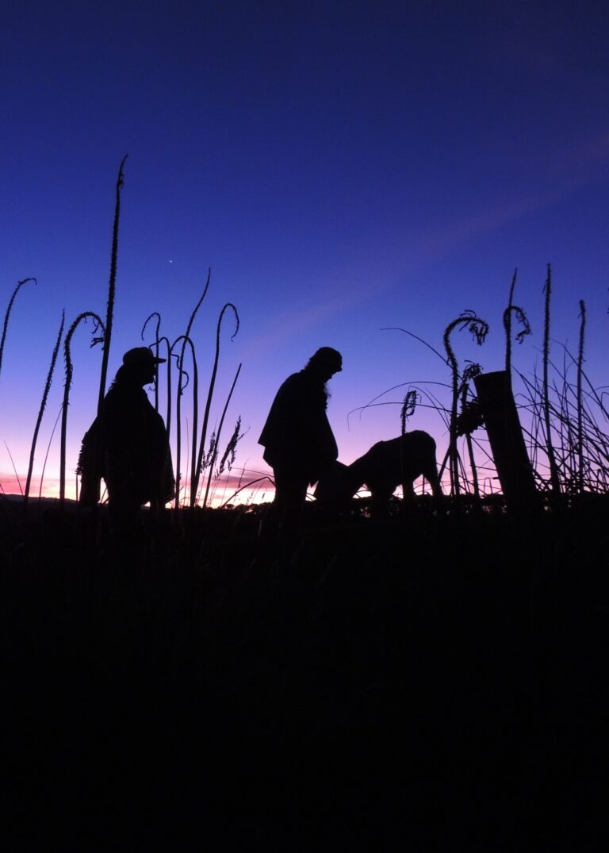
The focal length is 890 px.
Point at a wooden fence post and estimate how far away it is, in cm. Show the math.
Position in the image: (507, 442)
Edges: (488, 374), (525, 510)
Apparent size = sqrt((525 - 488)^2 + (510 - 374)^2) = 141 px
Physical size: about 72.2 cm
Depth = focal length * physical size / apparent size = 890 * 72.2 / 141 = 455.7 cm
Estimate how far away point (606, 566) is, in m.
3.657
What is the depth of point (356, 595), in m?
3.719
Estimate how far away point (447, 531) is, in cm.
414.8
